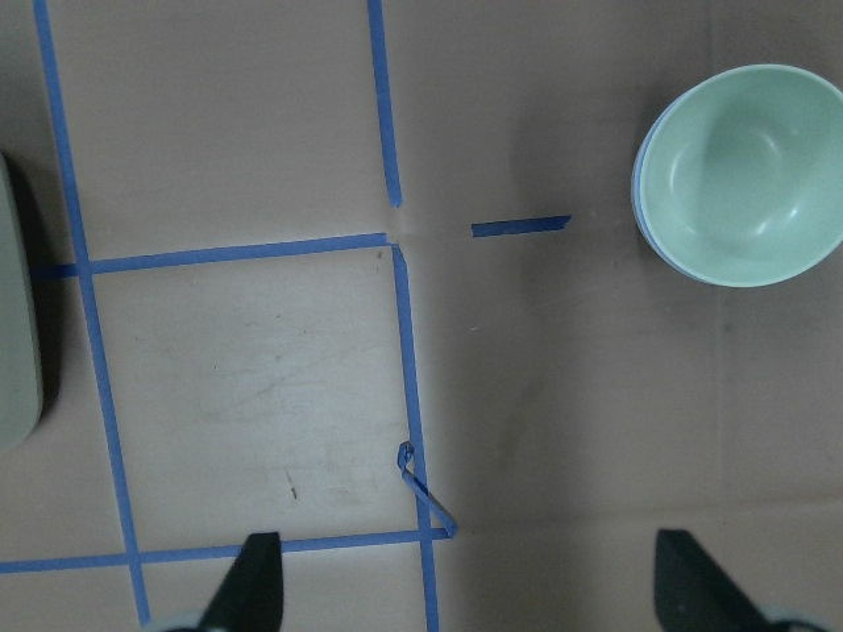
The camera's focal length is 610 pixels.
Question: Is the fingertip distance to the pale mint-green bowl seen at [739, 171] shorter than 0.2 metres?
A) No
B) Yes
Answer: A) No

